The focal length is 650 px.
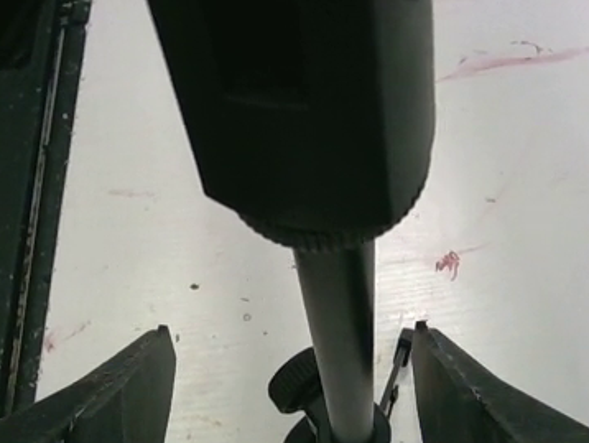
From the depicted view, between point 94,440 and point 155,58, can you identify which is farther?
point 155,58

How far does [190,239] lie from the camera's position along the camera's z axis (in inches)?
15.38

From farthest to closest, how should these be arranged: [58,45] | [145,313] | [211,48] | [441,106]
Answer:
[58,45], [441,106], [145,313], [211,48]

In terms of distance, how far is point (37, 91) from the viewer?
1.536ft

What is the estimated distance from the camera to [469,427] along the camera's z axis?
90 millimetres

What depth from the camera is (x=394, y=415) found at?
0.323 m

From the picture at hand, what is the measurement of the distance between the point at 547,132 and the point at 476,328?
142 millimetres

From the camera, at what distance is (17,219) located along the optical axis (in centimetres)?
41.3

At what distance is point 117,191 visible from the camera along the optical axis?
41.5 centimetres

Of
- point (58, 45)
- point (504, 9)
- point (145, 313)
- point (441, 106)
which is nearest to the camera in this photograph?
point (145, 313)

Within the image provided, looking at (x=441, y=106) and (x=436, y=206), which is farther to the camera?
(x=441, y=106)

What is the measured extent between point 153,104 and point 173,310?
15.6cm

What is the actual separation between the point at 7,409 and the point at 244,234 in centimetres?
16.2

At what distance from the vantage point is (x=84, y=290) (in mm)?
381

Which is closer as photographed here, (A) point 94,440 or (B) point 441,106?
(A) point 94,440

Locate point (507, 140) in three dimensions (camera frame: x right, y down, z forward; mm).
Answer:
(133, -50, 403)

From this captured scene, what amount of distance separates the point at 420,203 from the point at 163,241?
156 millimetres

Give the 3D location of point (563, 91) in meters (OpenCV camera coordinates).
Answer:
(0.175, -0.084, 0.418)

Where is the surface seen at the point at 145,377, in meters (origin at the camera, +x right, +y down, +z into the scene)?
(-0.029, 0.030, 0.124)

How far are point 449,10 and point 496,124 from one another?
0.106 meters

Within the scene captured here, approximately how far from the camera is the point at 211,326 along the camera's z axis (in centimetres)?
36.0

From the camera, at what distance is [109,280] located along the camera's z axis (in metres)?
0.382
